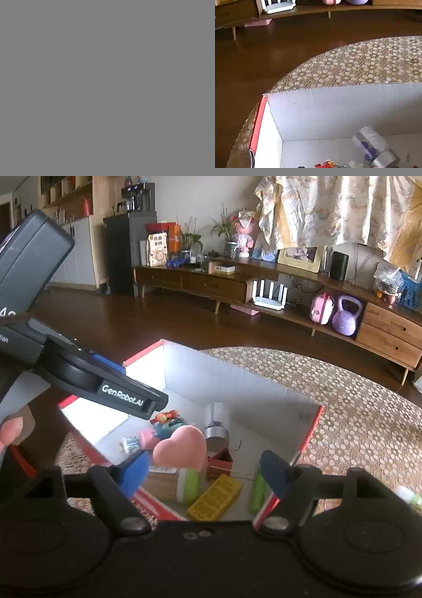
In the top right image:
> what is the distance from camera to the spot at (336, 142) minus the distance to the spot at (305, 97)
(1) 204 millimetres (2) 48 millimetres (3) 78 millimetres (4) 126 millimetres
(2)
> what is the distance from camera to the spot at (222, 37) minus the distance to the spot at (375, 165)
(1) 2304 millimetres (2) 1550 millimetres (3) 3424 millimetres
(2)
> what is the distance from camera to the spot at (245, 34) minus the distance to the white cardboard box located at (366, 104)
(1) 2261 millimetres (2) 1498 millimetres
(2)
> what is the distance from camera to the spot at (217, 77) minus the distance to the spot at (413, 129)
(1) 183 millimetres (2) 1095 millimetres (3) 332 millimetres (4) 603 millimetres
(2)
